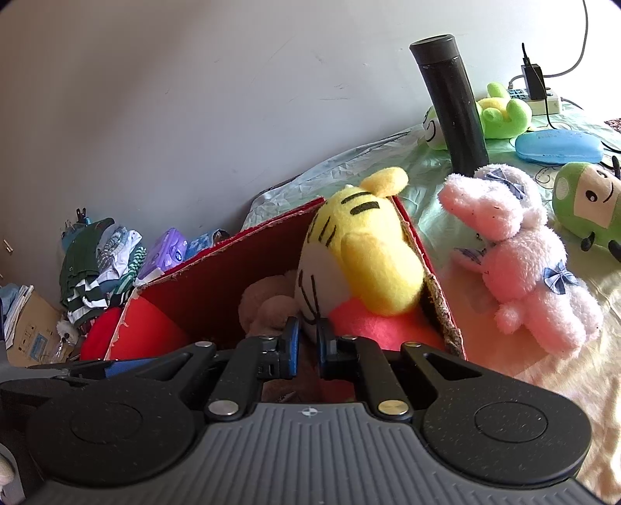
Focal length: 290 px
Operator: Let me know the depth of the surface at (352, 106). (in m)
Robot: Roughly 0.556 meters
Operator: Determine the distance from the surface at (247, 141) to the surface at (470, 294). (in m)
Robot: Roughly 0.561 meters
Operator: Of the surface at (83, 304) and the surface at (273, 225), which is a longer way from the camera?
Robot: The surface at (83, 304)
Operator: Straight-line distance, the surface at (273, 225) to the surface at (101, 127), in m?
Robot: Roughly 0.706 meters
